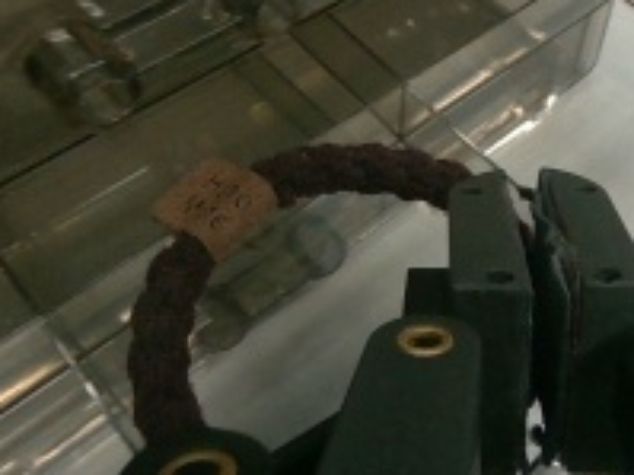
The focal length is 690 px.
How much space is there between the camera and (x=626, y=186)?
17.6 centimetres

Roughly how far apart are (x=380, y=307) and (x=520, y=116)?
0.069 meters

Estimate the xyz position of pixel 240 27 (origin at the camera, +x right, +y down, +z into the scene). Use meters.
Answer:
(-0.010, -0.029, 0.099)

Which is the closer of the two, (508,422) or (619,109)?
(508,422)

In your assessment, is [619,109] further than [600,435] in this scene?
Yes

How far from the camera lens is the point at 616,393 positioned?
74 mm

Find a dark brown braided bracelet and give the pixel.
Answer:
(160,333)

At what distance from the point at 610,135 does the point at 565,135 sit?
13 millimetres

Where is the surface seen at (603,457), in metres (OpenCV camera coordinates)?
(0.034, 0.026, 0.077)

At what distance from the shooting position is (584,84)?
19.7 centimetres

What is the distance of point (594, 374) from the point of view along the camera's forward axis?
0.246ft

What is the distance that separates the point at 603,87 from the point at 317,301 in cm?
10.8

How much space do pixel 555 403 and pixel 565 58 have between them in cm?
12.9

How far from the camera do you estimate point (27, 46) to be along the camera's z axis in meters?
0.089

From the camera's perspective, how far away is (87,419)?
0.162 m

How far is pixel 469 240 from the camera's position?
0.086 meters

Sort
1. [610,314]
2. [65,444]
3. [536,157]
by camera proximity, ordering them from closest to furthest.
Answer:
1. [610,314]
2. [65,444]
3. [536,157]

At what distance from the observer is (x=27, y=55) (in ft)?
0.294
